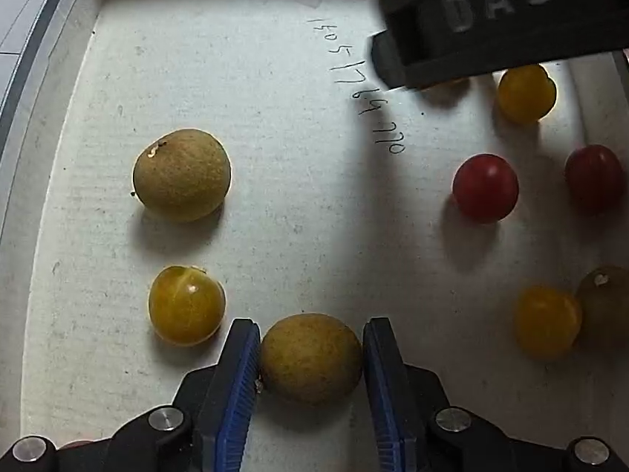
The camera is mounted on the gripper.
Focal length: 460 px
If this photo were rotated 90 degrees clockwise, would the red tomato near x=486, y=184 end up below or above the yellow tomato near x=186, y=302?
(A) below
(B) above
(A) below
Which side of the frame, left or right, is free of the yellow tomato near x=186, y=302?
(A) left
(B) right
(B) right
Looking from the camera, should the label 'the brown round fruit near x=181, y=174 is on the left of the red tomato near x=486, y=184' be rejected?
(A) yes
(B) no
(B) no
